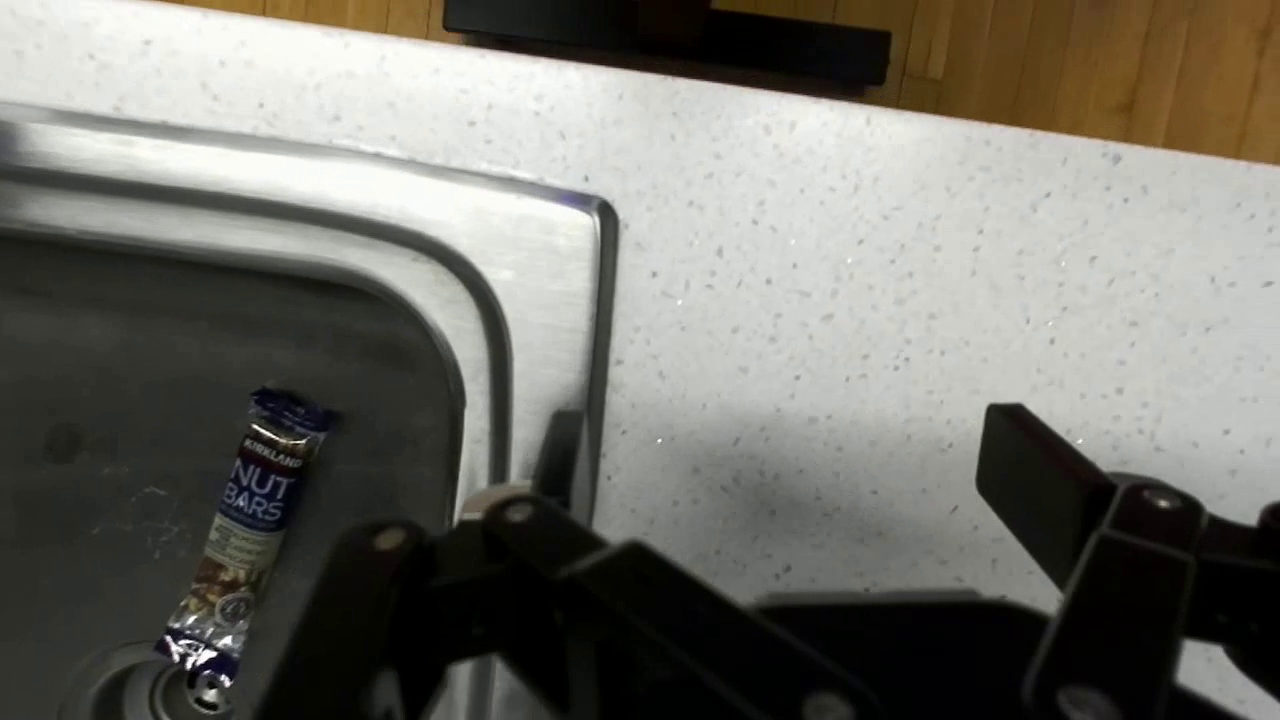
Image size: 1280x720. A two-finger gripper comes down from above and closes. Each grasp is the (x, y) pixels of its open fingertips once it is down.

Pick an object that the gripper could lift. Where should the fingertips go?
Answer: [[202, 514], [300, 551]]

